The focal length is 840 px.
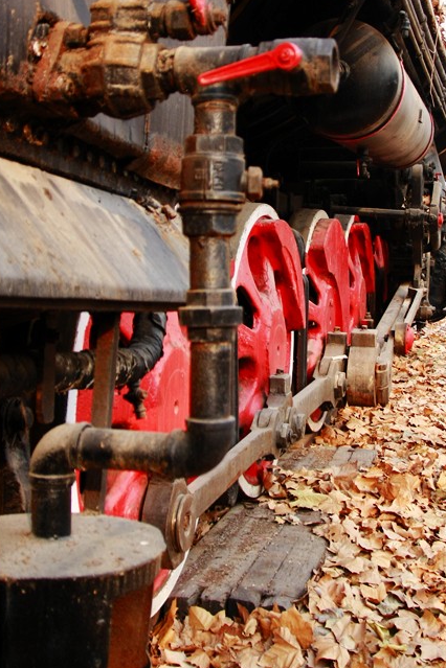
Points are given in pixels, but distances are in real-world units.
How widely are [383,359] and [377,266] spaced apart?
3.47 meters

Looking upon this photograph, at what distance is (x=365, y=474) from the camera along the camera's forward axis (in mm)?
4621

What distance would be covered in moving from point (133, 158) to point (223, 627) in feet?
5.56

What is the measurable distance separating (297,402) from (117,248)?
8.85 ft

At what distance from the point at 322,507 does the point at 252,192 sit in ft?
9.40

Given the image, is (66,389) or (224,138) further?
(66,389)

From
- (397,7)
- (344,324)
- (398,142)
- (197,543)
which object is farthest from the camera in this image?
(344,324)

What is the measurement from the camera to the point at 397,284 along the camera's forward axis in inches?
397

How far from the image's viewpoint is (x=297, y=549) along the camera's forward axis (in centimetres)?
347

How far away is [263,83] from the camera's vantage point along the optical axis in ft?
4.49

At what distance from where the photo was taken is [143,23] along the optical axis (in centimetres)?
159

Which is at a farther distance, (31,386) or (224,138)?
(31,386)

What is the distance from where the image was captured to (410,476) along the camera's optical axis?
15.0 ft

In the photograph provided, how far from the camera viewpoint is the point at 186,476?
146 centimetres

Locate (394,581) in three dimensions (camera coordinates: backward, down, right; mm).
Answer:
(-3427, 978, 685)

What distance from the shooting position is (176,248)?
2239mm

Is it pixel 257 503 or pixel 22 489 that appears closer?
pixel 22 489

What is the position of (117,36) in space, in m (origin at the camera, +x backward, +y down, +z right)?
(-1.56, -0.57, -0.20)

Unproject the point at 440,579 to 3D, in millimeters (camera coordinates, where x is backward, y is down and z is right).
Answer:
(-3500, 996, 890)

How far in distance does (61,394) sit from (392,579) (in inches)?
74.7

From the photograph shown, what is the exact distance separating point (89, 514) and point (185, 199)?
68 centimetres

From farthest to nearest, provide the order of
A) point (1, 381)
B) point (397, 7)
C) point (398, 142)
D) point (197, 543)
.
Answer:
point (398, 142) → point (397, 7) → point (197, 543) → point (1, 381)

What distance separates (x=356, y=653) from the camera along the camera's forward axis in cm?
291
